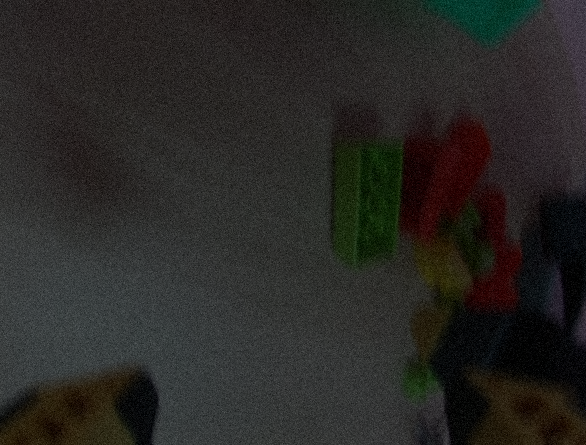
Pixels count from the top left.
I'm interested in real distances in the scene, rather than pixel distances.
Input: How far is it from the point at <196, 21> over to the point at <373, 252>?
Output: Around 5.8 inches.
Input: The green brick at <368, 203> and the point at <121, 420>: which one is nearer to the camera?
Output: It looks like the point at <121, 420> is nearer.
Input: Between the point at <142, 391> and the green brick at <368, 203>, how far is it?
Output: That's roughly 5.4 inches.
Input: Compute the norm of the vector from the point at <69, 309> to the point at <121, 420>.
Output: Approximately 3.5 inches.
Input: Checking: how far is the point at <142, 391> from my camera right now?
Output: The camera is 3.2 inches from the point at <142, 391>.
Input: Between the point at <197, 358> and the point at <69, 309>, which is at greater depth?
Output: The point at <197, 358> is the more distant one.
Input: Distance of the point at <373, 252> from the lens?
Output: It's roughly 7.5 inches from the lens.
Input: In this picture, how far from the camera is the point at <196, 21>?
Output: Maybe 5.0 inches.
